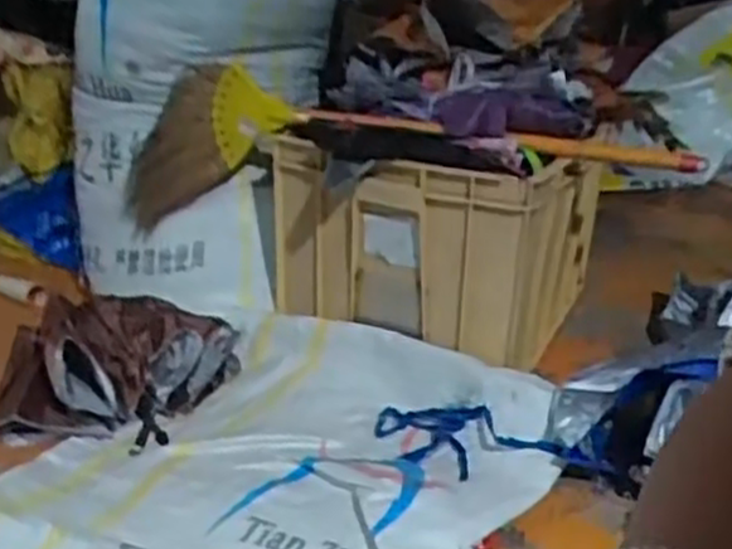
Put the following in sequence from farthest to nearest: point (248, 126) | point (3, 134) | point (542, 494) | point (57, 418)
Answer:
1. point (3, 134)
2. point (248, 126)
3. point (57, 418)
4. point (542, 494)

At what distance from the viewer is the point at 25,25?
223.6 centimetres

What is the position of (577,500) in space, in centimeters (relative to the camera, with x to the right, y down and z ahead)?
(26.9, 28.8, 113.1)

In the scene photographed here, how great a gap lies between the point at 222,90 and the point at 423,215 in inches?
14.33

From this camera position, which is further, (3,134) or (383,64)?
(3,134)

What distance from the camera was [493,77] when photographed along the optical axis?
133.2 centimetres

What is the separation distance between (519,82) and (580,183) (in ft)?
0.614

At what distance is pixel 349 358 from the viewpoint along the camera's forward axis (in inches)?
54.45

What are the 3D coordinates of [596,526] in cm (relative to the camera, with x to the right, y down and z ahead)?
(28.8, 31.6, 111.1)

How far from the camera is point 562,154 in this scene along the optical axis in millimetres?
1269

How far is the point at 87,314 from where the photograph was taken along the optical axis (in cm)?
133.7

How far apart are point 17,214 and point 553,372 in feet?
3.768

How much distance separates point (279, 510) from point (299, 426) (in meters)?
0.195

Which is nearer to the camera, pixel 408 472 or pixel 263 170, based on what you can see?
pixel 408 472

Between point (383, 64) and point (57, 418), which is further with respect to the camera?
point (383, 64)

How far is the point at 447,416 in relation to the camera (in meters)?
1.273

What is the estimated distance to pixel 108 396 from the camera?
127.1 centimetres

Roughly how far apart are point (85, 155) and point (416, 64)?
587 mm

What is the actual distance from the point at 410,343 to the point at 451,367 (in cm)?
8.6

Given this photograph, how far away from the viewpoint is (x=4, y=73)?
1.952m

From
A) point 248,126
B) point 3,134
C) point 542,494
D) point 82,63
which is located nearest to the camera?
point 542,494

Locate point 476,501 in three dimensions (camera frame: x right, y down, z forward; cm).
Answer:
(13.5, 27.8, 109.4)

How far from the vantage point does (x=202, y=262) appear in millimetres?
1452
